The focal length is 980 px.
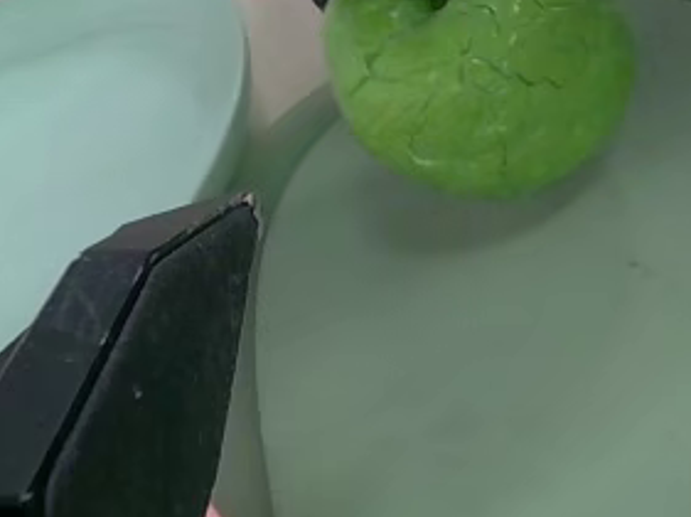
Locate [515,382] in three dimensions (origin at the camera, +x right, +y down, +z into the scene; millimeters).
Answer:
(40, 29, 226)

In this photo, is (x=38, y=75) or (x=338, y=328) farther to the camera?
(x=38, y=75)

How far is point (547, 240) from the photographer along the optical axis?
23.9 centimetres

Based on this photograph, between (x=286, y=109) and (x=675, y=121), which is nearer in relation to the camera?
(x=675, y=121)

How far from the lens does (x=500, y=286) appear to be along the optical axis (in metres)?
0.240

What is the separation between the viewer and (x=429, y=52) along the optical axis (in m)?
0.206

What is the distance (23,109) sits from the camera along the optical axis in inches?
15.39

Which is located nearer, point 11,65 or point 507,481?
point 507,481

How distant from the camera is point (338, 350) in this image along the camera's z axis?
254 millimetres

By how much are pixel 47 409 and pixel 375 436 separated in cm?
17.4

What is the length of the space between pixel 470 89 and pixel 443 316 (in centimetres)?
6.3

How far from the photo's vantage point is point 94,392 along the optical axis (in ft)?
0.228

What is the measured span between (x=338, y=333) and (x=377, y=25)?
83 mm

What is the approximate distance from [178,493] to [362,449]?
158mm

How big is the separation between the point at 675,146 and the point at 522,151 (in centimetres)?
4.7

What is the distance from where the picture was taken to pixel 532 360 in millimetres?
226

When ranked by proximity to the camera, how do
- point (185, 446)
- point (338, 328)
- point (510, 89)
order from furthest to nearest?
point (338, 328)
point (510, 89)
point (185, 446)

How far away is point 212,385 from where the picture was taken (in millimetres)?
90

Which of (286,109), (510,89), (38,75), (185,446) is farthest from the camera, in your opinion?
(38,75)

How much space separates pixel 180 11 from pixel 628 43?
193 mm

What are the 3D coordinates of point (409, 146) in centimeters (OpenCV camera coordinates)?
(1.5, -2.6, 22.2)

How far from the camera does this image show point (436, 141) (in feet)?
0.714

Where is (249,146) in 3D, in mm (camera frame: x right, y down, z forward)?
(-29, -36, 313)
